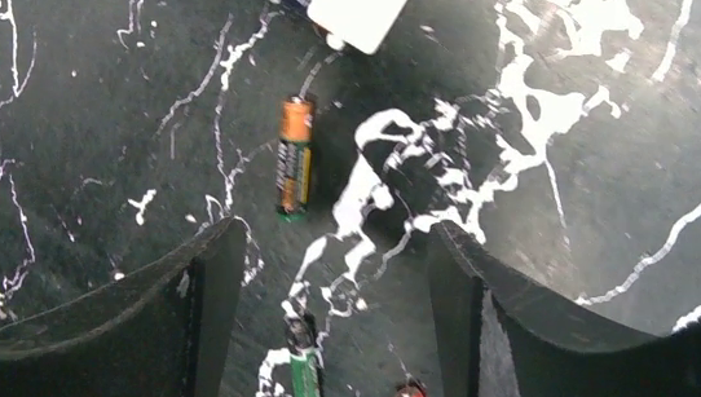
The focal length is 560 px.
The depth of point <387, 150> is 19.3 centimeters.
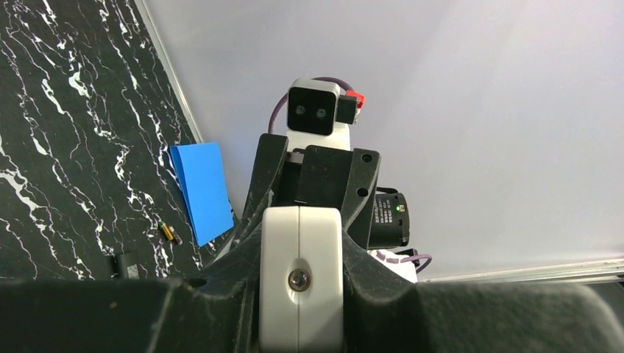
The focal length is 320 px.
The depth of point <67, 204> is 45.1 centimeters.
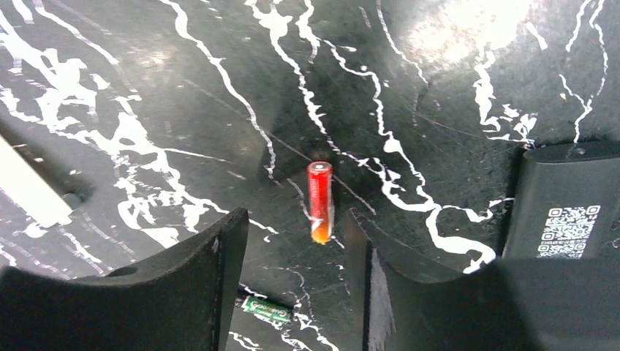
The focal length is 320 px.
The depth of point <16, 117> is 15.4 centimeters.
